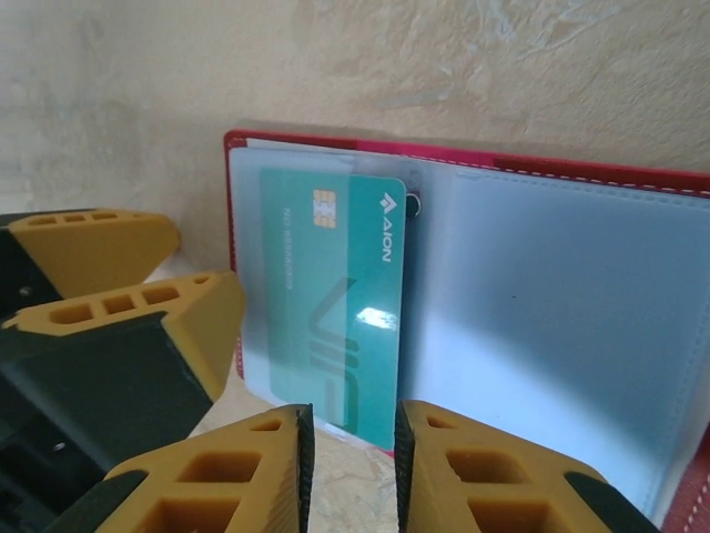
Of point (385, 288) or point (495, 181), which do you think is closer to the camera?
point (495, 181)

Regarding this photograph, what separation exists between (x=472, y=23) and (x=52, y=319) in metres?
0.132

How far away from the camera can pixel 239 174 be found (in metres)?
0.150

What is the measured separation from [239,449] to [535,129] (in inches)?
3.52

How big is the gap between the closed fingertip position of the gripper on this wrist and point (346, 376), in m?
0.047

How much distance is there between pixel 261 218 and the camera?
14.8 cm

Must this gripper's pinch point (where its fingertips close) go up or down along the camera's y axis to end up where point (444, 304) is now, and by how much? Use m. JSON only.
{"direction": "up", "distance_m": 0.023}

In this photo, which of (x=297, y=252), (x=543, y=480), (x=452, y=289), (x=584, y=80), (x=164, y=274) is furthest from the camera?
(x=164, y=274)

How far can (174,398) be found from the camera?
0.127 meters

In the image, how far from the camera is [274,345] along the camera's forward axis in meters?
0.159

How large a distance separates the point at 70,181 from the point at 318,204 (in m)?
0.240

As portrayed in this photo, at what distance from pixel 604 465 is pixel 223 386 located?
106 mm

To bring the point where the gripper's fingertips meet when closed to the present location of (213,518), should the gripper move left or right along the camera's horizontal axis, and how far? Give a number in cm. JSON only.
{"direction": "left", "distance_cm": 2.0}

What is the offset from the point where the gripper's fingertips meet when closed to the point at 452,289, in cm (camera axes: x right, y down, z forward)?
(2.5, -2.7, 2.1)

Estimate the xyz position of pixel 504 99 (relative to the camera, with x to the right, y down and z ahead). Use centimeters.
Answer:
(3.5, -3.8, 10.1)

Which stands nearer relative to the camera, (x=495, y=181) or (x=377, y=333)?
(x=495, y=181)

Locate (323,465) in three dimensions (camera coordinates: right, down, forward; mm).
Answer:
(-12, 83, 180)

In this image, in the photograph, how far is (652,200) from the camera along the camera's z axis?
83 mm

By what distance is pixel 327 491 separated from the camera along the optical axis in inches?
7.24

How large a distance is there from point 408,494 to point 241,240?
106mm

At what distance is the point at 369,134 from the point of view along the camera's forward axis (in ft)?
0.417

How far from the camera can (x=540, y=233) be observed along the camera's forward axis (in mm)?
98

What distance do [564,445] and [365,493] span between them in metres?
0.090

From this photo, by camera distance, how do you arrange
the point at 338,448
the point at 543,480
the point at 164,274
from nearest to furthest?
the point at 543,480 → the point at 338,448 → the point at 164,274

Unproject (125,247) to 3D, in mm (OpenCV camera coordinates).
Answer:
(-105, -8, 201)

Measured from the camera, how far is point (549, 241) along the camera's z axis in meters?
0.097
